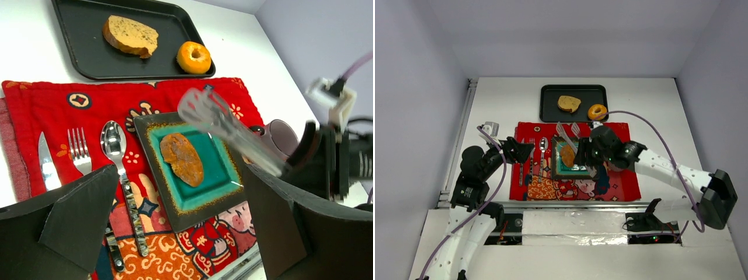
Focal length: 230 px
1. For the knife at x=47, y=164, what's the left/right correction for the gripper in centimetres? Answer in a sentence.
Laterally, the knife at x=47, y=164 lies away from the gripper tips by 19 centimetres to the left.
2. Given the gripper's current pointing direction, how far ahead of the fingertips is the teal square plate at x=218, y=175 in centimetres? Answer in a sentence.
For the fingertips to be even with the teal square plate at x=218, y=175, the arm must advance 15 centimetres.
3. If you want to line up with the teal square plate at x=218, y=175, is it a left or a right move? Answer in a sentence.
With the gripper as reference, the teal square plate at x=218, y=175 sits to the right.
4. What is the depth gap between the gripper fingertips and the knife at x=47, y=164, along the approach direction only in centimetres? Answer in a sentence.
Measured along the approach axis, the fingertips are short of the knife at x=47, y=164 by 9 centimetres.
